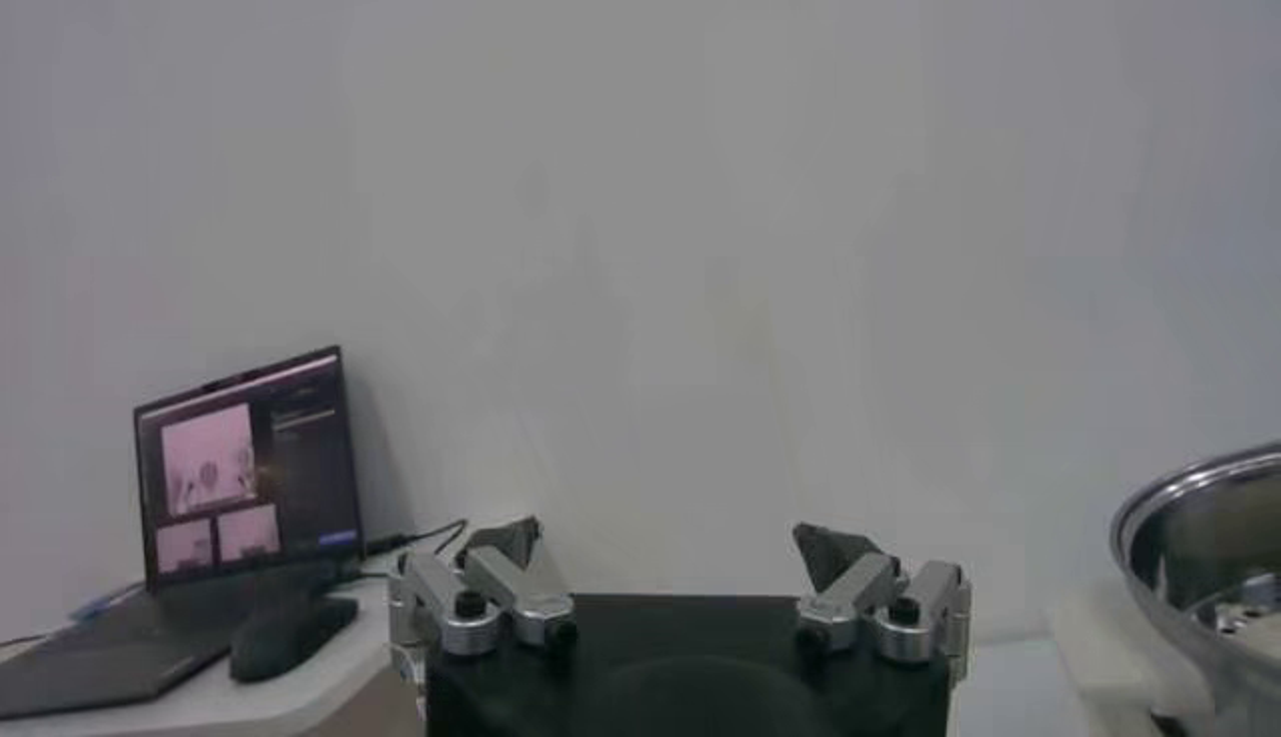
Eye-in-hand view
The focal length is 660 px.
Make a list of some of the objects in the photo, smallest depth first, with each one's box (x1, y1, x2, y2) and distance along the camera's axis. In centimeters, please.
- white appliance: [1049, 443, 1281, 737]; 26.1 cm
- shiny metal bowl: [1111, 443, 1281, 735]; 36.6 cm
- black computer mouse: [230, 597, 358, 683]; 51.1 cm
- black laptop: [0, 346, 362, 717]; 81.7 cm

